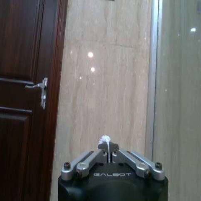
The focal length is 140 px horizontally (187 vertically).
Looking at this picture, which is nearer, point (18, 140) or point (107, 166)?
point (107, 166)

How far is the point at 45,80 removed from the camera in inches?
33.66

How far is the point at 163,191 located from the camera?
0.107 m

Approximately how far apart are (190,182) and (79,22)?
30.82 inches

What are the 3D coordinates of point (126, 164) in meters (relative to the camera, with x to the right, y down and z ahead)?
(0.028, 0.051, 0.142)

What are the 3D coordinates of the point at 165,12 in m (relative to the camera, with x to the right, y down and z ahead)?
(0.374, -0.380, 0.773)

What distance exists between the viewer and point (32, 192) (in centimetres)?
80.7

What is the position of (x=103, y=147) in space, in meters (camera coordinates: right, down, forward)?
(0.004, 0.051, 0.192)

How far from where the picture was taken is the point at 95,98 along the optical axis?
2.510 feet

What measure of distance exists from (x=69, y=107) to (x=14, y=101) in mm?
383

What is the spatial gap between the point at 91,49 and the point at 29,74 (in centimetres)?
42.3

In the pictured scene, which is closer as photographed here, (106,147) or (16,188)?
(106,147)

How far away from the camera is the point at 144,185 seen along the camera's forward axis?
109 millimetres

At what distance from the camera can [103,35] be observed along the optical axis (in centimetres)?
80.0

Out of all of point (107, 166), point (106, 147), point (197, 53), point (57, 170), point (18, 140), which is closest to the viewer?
point (107, 166)

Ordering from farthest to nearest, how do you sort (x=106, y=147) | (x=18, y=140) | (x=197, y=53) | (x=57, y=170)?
(x=18, y=140)
(x=57, y=170)
(x=197, y=53)
(x=106, y=147)

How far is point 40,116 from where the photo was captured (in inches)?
33.13

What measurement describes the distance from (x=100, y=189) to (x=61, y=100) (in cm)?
69.0

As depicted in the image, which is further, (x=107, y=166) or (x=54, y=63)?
(x=54, y=63)

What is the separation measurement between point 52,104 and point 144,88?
0.526m

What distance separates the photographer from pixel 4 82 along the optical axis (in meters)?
0.850

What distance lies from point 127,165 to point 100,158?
3.3 cm

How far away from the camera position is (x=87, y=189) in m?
0.105
